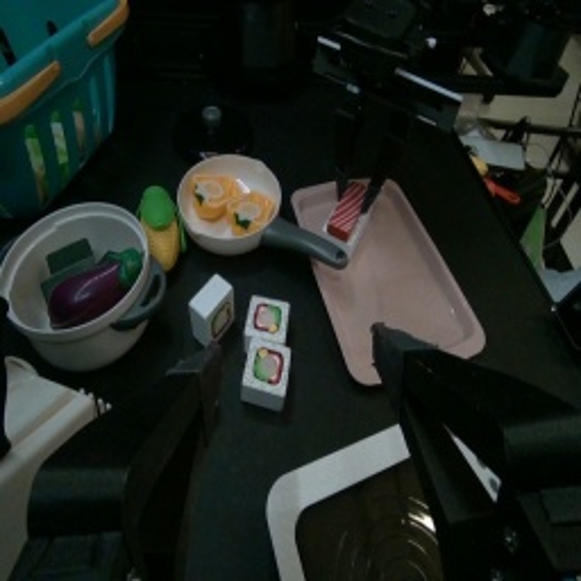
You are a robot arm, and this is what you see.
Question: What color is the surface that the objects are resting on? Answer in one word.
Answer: Black

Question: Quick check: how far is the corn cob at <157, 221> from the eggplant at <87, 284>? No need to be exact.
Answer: About 94 mm.

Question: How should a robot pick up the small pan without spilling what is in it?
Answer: Grip it firmly by its grey handle and keep it level while lifting.

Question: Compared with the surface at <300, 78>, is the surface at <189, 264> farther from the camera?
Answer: no

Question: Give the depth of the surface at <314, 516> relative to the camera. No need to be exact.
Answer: Around 267 mm.

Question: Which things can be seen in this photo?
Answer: There is a pot, a small pan, a pink tray, toy food pieces, a teal basket and dark robot grippers.

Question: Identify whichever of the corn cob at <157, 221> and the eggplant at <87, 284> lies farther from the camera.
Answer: The corn cob, by depth.

